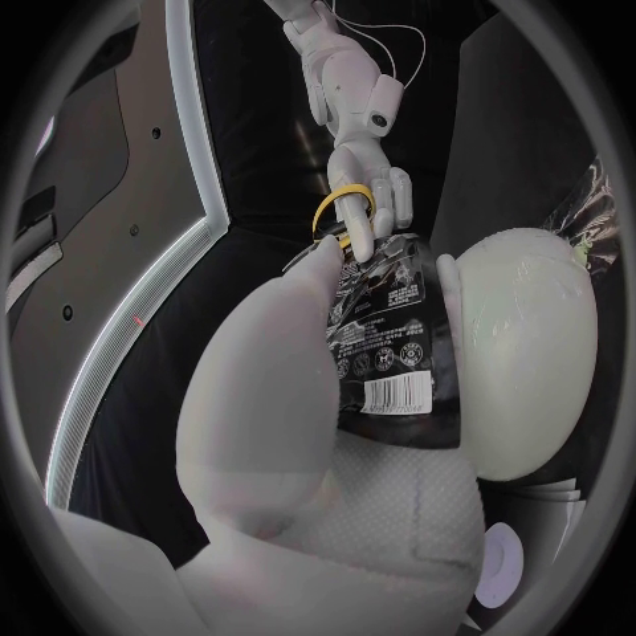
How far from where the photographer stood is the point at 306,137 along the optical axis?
0.881 meters

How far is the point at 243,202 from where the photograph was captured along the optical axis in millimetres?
1313

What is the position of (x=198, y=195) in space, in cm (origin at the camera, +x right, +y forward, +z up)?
(-93.2, 108.6, 75.7)

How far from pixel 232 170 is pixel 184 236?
0.552 metres

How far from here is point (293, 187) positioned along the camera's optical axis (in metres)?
1.133

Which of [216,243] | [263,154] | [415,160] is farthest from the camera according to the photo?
[216,243]

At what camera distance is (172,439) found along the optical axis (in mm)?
552

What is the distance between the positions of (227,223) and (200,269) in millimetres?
474

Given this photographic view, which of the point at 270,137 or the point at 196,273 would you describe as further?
the point at 196,273

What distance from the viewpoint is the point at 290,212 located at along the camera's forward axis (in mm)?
1271

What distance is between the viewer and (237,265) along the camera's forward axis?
1.134 m

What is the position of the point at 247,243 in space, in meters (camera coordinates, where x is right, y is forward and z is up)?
(-0.554, 1.278, 0.462)

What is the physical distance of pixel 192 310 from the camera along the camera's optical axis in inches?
37.44

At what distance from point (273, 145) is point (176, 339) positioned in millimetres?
1137

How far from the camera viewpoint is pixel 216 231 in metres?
1.366

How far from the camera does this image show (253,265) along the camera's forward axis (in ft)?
3.618

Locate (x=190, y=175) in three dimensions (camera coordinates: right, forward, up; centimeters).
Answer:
(-93.9, 96.1, 83.1)

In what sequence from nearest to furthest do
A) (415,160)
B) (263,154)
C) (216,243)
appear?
(415,160)
(263,154)
(216,243)

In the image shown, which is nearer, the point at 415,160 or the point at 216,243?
the point at 415,160

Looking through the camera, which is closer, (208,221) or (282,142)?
(282,142)

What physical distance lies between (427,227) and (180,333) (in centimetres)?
162.6

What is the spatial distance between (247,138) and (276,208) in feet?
1.575

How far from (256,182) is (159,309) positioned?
3.408 ft
